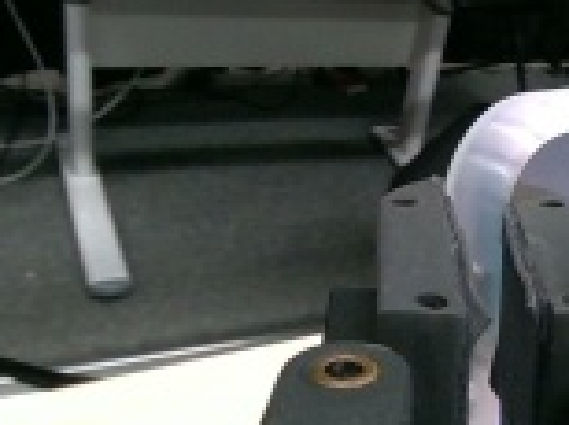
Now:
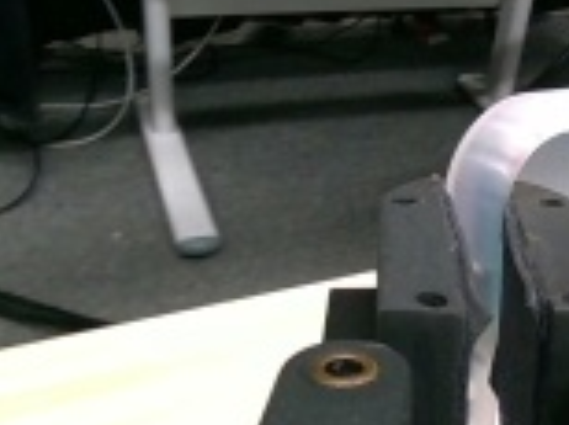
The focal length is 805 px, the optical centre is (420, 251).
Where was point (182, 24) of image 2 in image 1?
[104, 73]
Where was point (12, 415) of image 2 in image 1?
out of view
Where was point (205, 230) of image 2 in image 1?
[117, 273]
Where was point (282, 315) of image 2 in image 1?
[130, 392]
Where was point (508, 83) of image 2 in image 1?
[418, 136]
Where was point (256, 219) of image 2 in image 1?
[168, 263]
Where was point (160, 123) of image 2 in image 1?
[79, 167]
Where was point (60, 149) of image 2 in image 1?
out of view
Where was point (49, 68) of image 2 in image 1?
out of view
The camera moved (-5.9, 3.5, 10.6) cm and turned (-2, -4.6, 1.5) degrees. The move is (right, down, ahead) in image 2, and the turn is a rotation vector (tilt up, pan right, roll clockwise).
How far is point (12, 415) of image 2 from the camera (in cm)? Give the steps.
Same point in image 1: out of view, so can't triangulate
Depth ≈ 25.5 cm
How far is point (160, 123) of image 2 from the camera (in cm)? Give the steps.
Same point in image 1: (79, 167)
Lens distortion: small
Corrected for the turn = (79, 167) rotated by (2, 4.6, -1.5) degrees = (149, 149)
Shift in y = 149 - 123 = 26 px
Pixels from centre = 149 - 251 = -102 px
Depth = (focal length × move down - pixels from centre × move ahead) / shift = (805 × 3.5 - (-102) × 10.6) / 26 = (2817.5 - (-1081.2)) / 26 = 3898.7 / 26 = 149.9 cm
